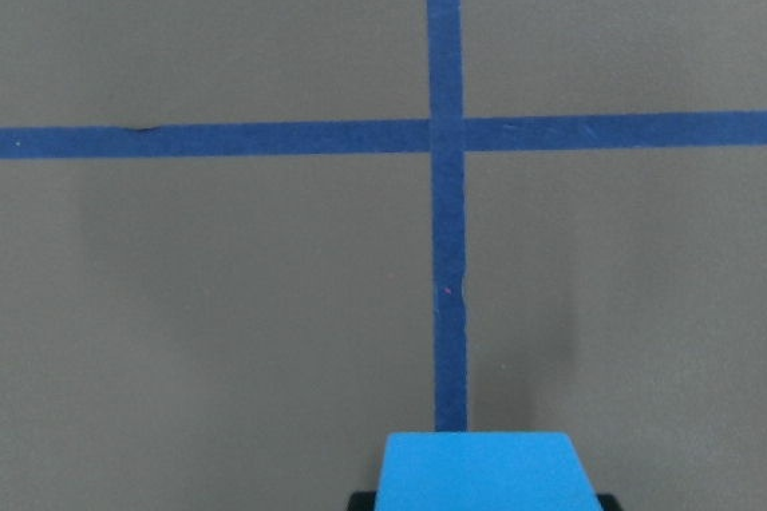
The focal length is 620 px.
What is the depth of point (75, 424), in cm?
19.9
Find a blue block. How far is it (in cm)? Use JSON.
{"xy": [435, 471], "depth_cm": 13.9}
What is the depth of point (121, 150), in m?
0.20
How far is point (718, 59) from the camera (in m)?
0.18
